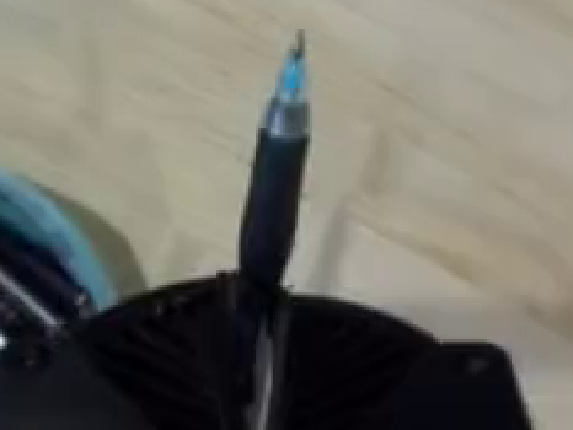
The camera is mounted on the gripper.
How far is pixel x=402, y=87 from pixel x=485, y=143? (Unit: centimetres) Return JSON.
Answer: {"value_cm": 4.9}
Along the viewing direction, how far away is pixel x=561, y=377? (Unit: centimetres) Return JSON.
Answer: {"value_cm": 42.9}
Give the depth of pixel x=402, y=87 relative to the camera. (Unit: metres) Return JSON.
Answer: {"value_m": 0.443}
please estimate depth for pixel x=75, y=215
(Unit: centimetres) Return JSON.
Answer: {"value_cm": 42.6}
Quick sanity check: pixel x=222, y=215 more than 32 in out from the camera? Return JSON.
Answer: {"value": false}
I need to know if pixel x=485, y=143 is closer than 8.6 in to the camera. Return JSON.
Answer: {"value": false}
